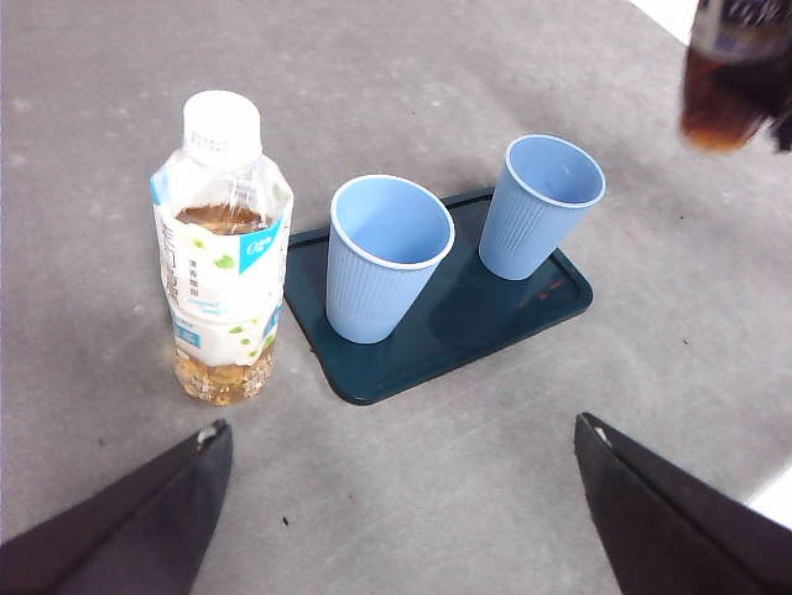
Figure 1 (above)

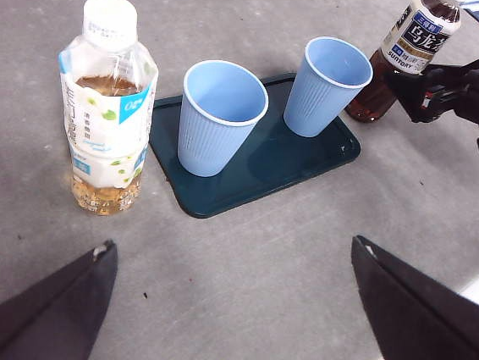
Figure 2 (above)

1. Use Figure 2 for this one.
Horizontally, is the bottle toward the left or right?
left
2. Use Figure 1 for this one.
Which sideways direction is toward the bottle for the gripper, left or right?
left
